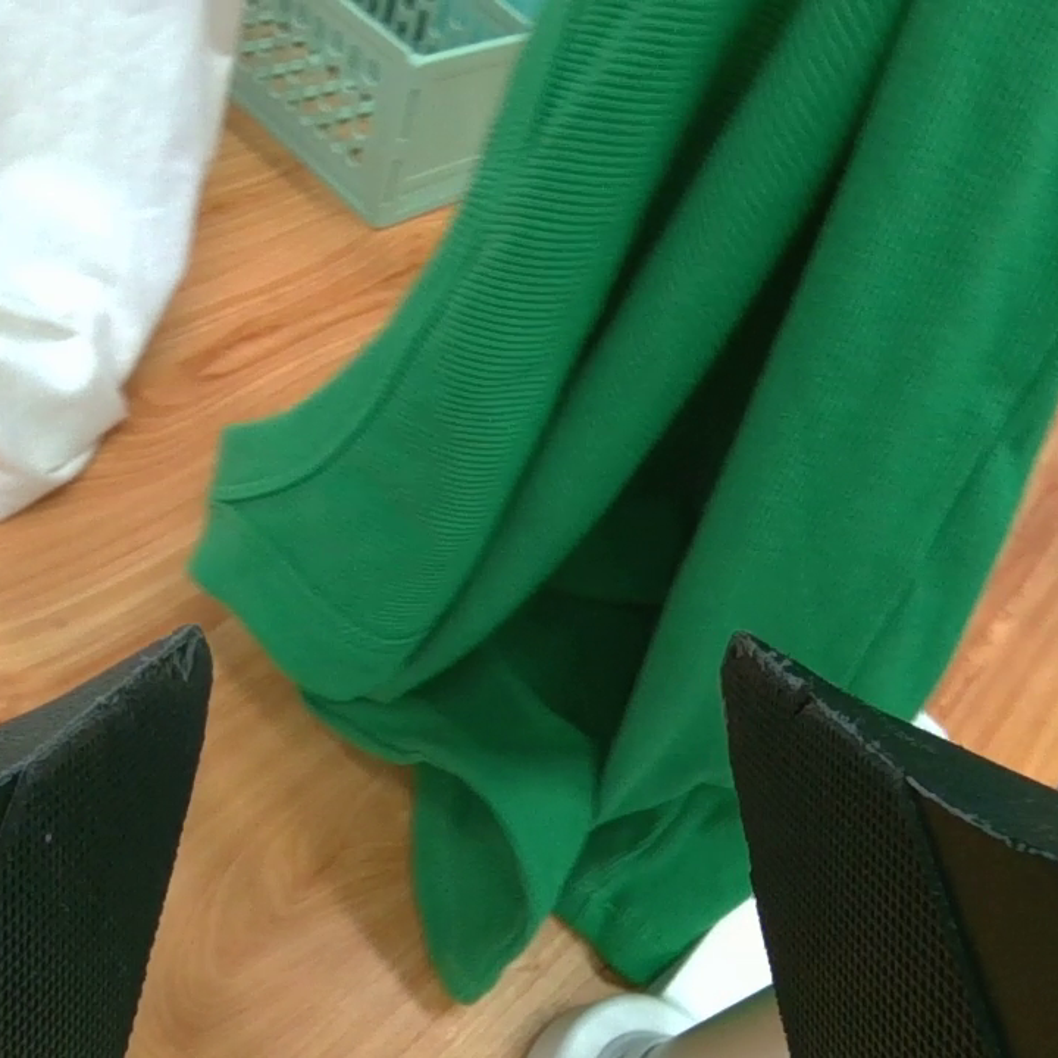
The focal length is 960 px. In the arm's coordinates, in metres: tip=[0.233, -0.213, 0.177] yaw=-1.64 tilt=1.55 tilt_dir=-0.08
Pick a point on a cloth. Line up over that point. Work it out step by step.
Cloth: at (770, 465)
Where the gripper would land: (319, 950)
Gap right in the picture ≈ 0.052 m
Gap up in the picture ≈ 0.039 m
Picture right, in the arm's axes = (cos(yaw), sin(yaw)) = (cos(-1.64), sin(-1.64)) = (-0.069, -0.998)
Picture up, in the arm's axes = (-sin(yaw), cos(yaw)) = (0.998, -0.069)
Move = gap right × picture right + gap up × picture up = 0.052 × (-0.069, -0.998) + 0.039 × (0.998, -0.069) = (0.035, -0.055) m
New position = tip + move = (0.233, -0.213) + (0.035, -0.055) = (0.268, -0.268) m
Length of the move = √(0.035² + (-0.055)²) = 0.065 m
Already lined up (within 0.02 m)? 0.065 ≥ 0.02, so no
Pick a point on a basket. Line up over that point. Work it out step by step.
Basket: at (372, 75)
Where the gripper would land: (319, 950)
Gap right in the picture ≈ -0.022 m, after correcting for the viewing angle (in raw pixels, the point is right of the landing spot)
Gap up in the picture ≈ 0.351 m
Picture right, in the arm's axes = (cos(yaw), sin(yaw)) = (cos(-1.64), sin(-1.64)) = (-0.069, -0.998)
Picture up, in the arm's axes = (-sin(yaw), cos(yaw)) = (0.998, -0.069)
Move = gap right × picture right + gap up × picture up = -0.022 × (-0.069, -0.998) + 0.351 × (0.998, -0.069) = (0.352, -0.002) m
New position = tip + move = (0.233, -0.213) + (0.352, -0.002) = (0.585, -0.215) m
Length of the move = √(0.352² + (-0.002)²) = 0.352 m
Already lined up (within 0.02 m)? 0.352 ≥ 0.02, so no
